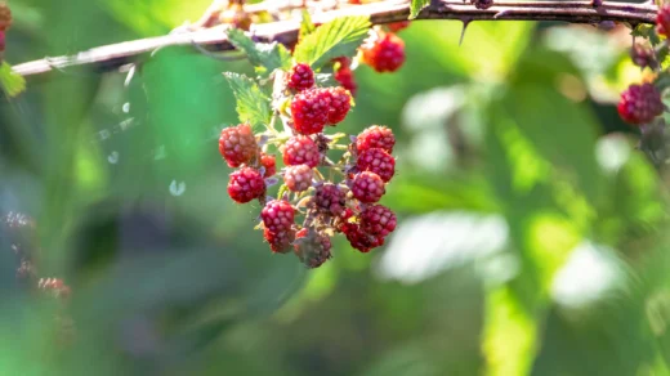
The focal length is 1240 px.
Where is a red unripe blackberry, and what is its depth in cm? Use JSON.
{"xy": [311, 111], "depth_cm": 38.3}
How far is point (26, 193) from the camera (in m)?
0.55
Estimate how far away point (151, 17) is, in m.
0.55
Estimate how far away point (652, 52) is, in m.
0.45
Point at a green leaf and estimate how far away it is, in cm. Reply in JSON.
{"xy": [333, 40], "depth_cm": 41.1}
